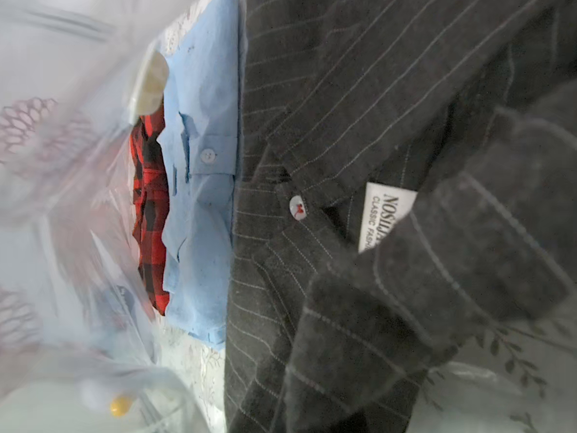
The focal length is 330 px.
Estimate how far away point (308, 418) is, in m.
0.075
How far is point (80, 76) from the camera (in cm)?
72.4
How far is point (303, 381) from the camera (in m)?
0.084
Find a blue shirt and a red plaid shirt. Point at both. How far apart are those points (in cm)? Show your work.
Blue shirt: pixel (201, 89), depth ~ 28.8 cm
Red plaid shirt: pixel (149, 189), depth ~ 43.5 cm
Gap in the image plane ~ 14.3 cm
Depth gap = 43.5 - 28.8 = 14.7 cm
Total distance = sqrt(gap in the image plane**2 + depth gap**2) = sqrt(14.3**2 + 14.7**2) = 20.5 cm
